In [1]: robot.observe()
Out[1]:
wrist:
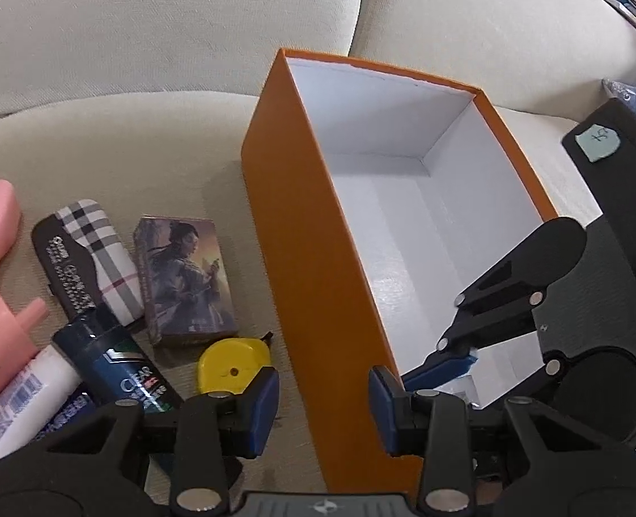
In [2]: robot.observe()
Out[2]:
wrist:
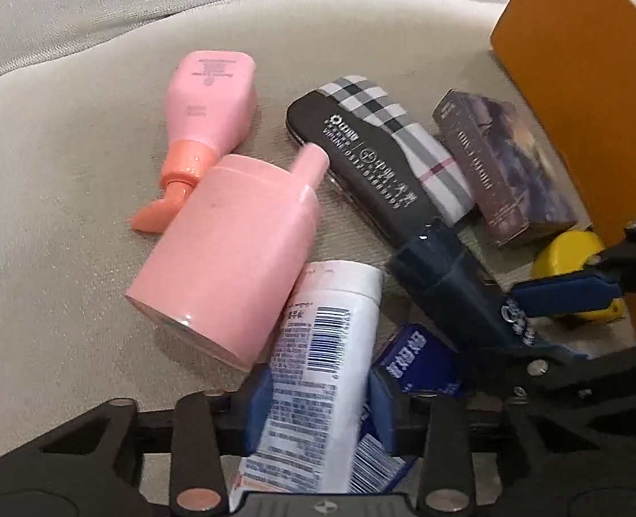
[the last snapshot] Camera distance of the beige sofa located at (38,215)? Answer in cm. Roughly 19.8 cm.
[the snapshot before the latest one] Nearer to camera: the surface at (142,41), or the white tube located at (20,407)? The white tube located at (20,407) is the nearer one.
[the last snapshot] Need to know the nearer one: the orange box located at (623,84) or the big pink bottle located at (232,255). The big pink bottle is in front.
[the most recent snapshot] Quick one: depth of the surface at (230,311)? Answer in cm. It's roughly 13.8 cm from the lens.
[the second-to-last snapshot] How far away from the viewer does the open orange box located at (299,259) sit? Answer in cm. Estimated at 25.9 cm.
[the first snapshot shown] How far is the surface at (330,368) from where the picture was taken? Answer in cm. I'd say 23.1 cm.
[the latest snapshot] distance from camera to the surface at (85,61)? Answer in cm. That's 24.8 cm.
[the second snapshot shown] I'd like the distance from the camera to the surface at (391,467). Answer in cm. Depth: 15.4 cm.
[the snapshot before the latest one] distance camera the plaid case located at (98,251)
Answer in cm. Somewhere near 25.3 cm.
